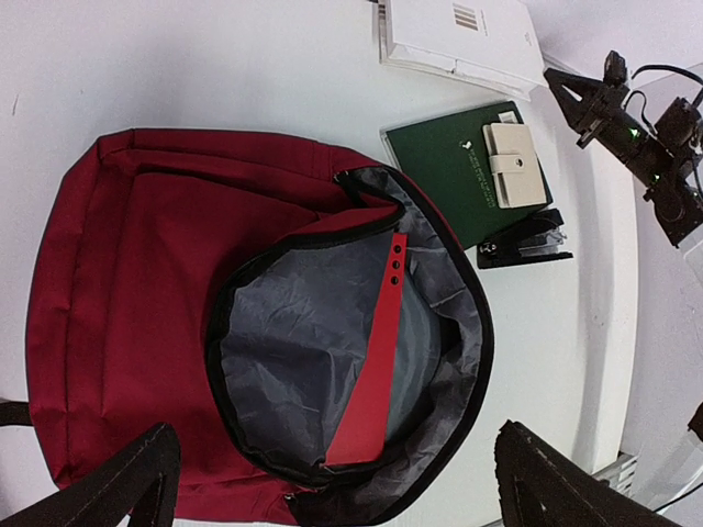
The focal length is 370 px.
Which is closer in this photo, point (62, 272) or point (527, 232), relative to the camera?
point (62, 272)

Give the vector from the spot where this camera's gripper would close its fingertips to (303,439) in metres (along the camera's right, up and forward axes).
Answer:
(-0.030, -0.091, 0.173)

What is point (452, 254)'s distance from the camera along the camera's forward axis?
0.35 meters

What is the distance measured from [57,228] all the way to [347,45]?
1.154ft

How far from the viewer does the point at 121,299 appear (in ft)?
0.76

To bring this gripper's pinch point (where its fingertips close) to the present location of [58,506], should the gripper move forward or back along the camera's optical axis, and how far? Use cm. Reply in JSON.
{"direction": "back", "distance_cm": 4.8}

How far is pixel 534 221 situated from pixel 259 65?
1.222 feet

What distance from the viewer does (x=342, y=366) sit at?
30.8 cm

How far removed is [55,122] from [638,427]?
1.01 metres

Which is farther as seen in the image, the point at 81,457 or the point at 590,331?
the point at 590,331

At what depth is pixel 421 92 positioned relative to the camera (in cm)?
41.1

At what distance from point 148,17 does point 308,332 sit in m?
0.37

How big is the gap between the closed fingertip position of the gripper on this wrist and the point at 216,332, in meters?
0.18

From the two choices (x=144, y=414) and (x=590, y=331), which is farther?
(x=590, y=331)

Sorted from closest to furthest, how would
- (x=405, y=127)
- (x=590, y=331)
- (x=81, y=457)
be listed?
(x=81, y=457) → (x=405, y=127) → (x=590, y=331)

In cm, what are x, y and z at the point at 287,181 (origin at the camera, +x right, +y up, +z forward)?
(-4.5, 6.1, 30.0)

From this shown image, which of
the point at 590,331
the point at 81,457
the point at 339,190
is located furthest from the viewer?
the point at 590,331

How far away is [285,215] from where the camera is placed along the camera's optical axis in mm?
289

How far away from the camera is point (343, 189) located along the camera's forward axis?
325 millimetres

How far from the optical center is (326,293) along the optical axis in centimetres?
28.7

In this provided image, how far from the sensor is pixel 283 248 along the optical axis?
24.7 centimetres

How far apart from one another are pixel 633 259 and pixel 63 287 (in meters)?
0.81

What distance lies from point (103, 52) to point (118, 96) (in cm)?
6.2

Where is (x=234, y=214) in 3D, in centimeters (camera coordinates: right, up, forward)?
(-8.0, 3.1, 27.0)

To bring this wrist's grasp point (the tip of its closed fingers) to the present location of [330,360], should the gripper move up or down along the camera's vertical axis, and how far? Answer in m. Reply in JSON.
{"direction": "down", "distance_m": 0.035}

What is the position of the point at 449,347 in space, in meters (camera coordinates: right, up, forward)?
(0.111, -0.094, 0.367)

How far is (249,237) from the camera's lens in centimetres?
27.5
